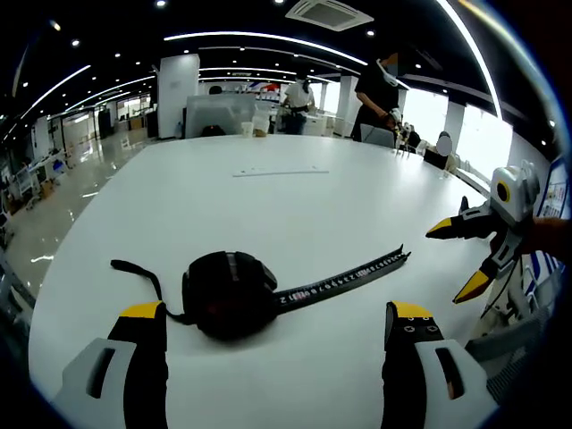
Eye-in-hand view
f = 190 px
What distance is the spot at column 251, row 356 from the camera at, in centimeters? 15.2 centimeters
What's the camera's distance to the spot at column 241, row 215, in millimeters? 345 millimeters
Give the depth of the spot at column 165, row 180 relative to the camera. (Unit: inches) 17.6 inches
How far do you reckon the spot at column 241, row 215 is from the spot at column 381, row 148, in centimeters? 129.7 centimeters
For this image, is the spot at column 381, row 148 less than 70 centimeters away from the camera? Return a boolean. False
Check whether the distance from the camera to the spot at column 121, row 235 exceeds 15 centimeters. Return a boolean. True
